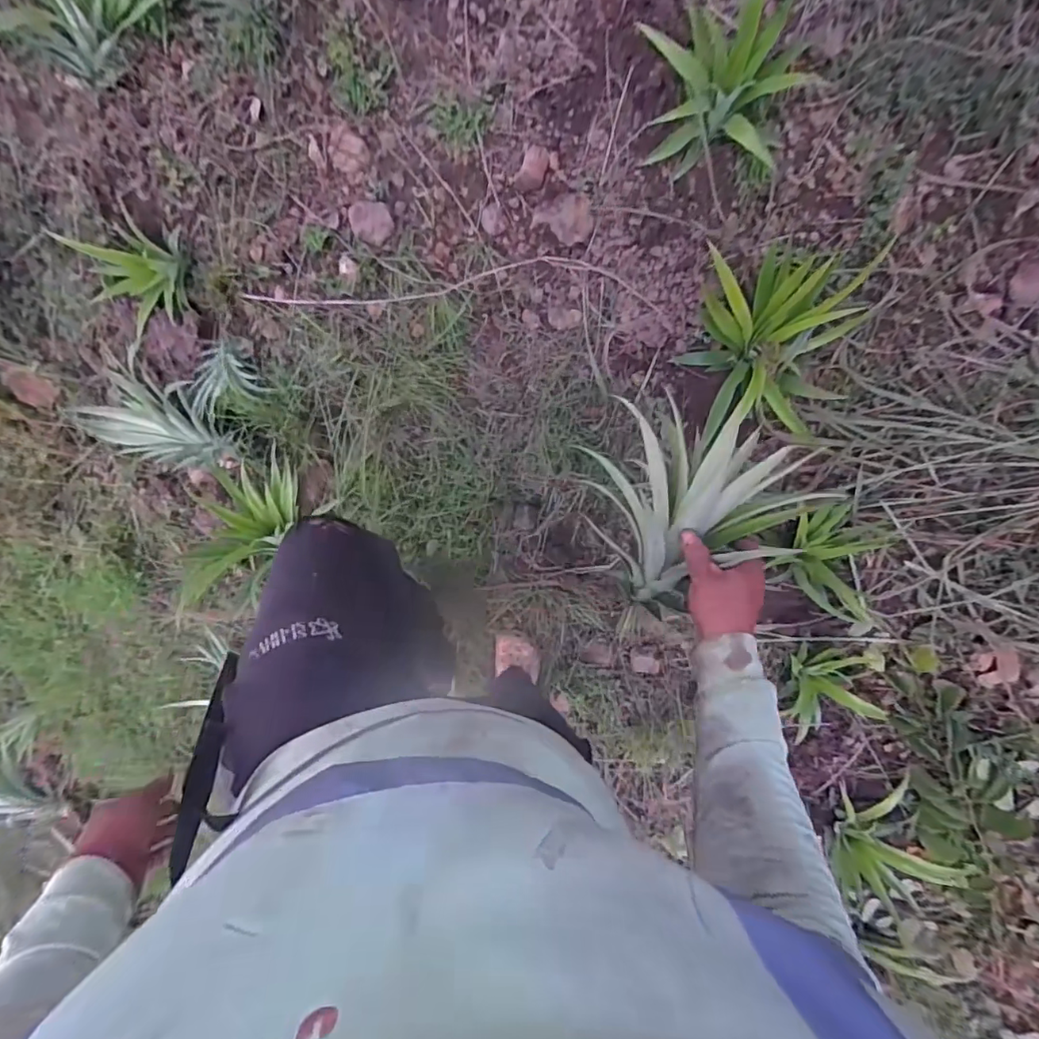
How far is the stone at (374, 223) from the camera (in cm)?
103.7
